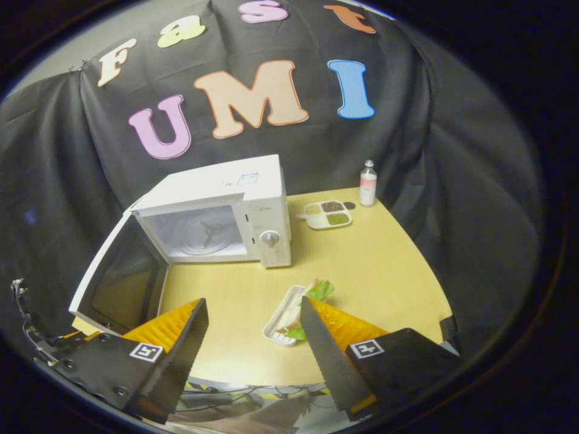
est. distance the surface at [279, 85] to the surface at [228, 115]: 22 centimeters.
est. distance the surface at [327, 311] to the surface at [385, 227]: 57 centimeters.
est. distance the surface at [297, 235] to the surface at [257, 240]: 20 centimeters.
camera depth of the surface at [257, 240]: 44 centimeters.
